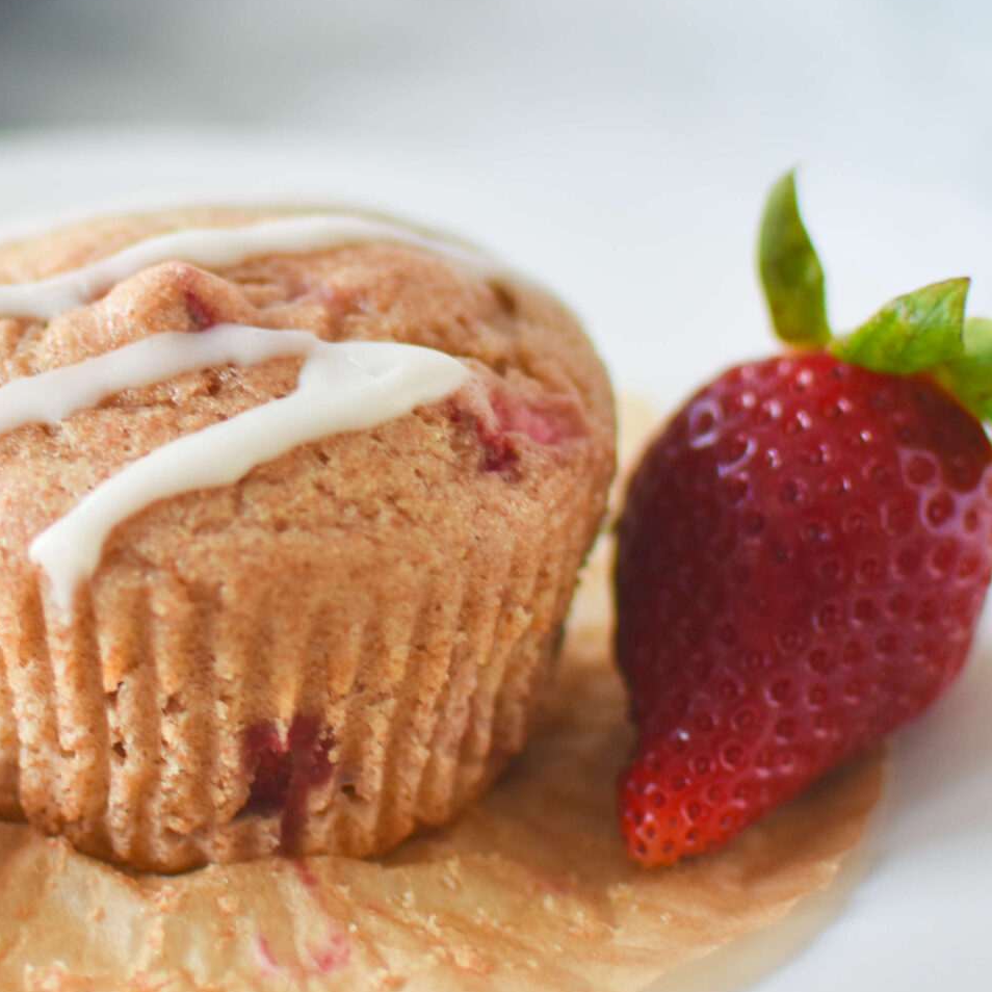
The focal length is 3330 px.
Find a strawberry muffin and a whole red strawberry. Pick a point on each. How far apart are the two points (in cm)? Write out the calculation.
Strawberry muffin: pixel (225, 523), depth: about 29.4 cm
Whole red strawberry: pixel (820, 542), depth: about 29.9 cm
Offset in the image plane: about 5.4 cm
Depth offset = 29.9 - 29.4 = 0.5 cm
Straight-line distance = sqrt(offset in the image plane^2 + depth offset^2) = sqrt(5.4^2 + 0.5^2) = 5.4 cm
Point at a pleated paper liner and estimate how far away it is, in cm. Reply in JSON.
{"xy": [267, 922], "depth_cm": 29.2}
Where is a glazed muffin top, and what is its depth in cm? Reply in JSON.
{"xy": [222, 400], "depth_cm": 29.9}
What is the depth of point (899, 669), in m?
0.301
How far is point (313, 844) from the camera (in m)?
0.307
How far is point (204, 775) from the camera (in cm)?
30.4
